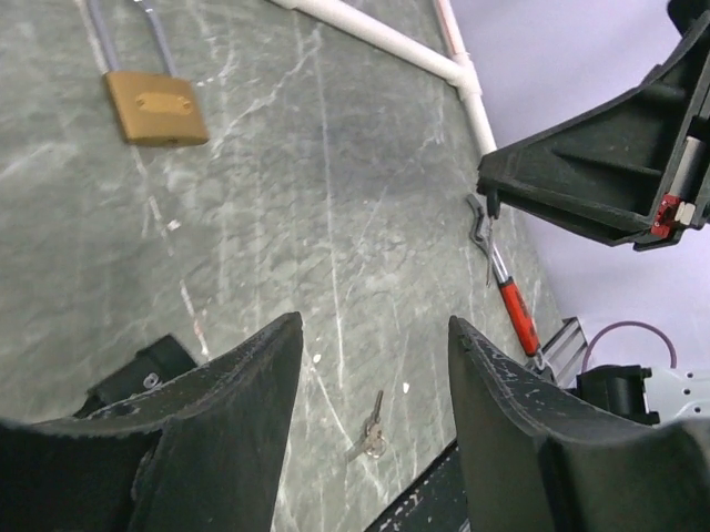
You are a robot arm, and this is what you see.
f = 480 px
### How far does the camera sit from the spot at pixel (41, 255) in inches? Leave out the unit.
10.4

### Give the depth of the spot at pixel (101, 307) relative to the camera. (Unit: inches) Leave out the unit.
10.9

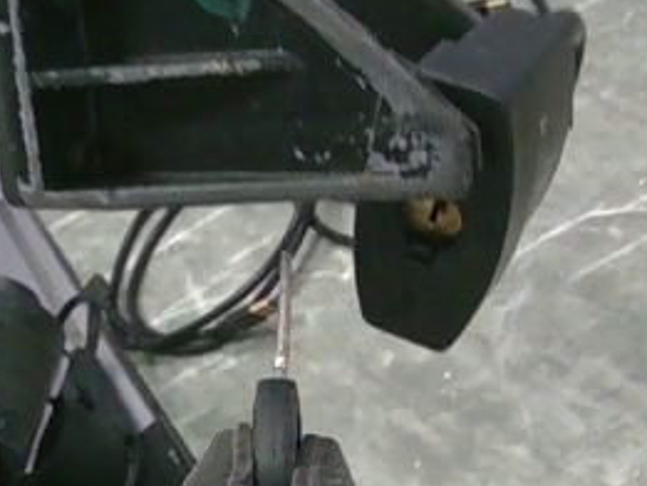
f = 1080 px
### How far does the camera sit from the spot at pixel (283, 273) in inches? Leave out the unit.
22.5

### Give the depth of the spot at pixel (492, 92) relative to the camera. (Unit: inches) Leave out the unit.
7.3

